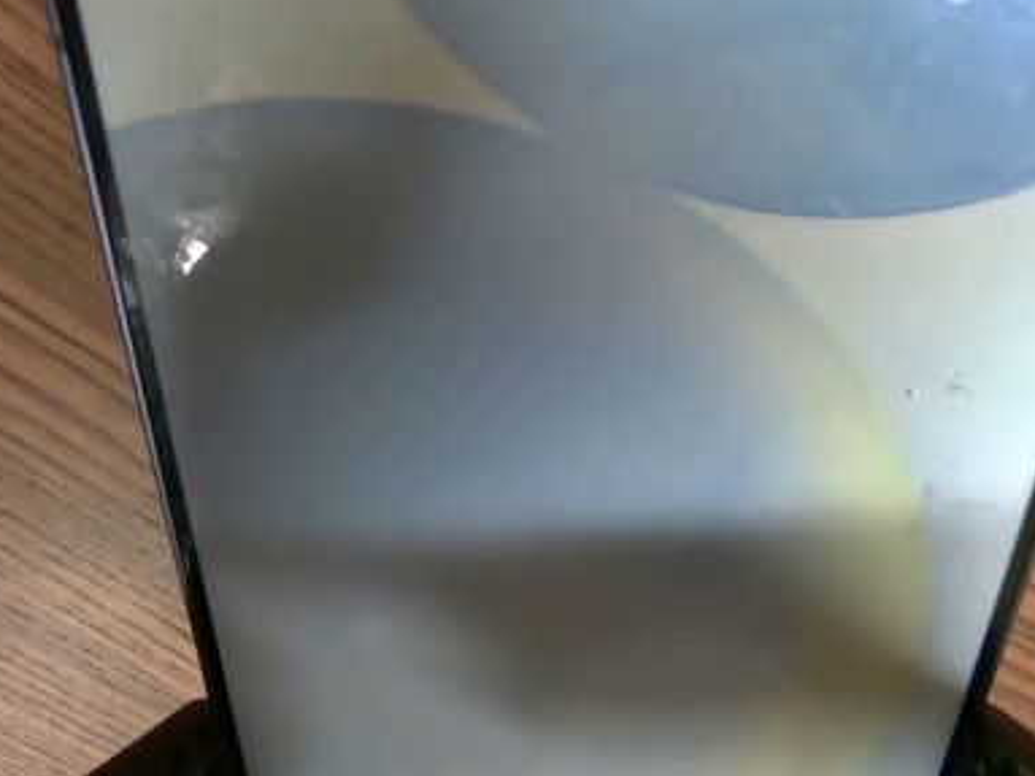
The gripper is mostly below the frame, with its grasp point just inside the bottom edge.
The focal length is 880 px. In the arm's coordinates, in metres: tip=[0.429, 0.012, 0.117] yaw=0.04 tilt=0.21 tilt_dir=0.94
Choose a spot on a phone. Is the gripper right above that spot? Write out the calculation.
Phone: at (593, 363)
Going straight down, the gripper lands at: (558, 755)
Offset right in the picture ≈ 0.000 m
Offset up in the picture ≈ 0.047 m
Picture right, in the arm's axes = (cos(yaw), sin(yaw)) = (cos(0.04), sin(0.04)) = (0.999, 0.040)
Picture up, in the arm's axes = (-sin(yaw), cos(yaw)) = (-0.040, 0.999)
Move = offset right · picture right + offset up · picture up = 0.000 · (0.999, 0.040) + 0.047 · (-0.040, 0.999) = (-0.002, 0.047) m
Target = tip + move = (0.429, 0.012) + (-0.002, 0.047) = (0.427, 0.059) m
Distance to move = √((-0.002)² + 0.047²) = 0.047 m
Lined up (within 0.02 m)? 0.047 ≥ 0.02, so no
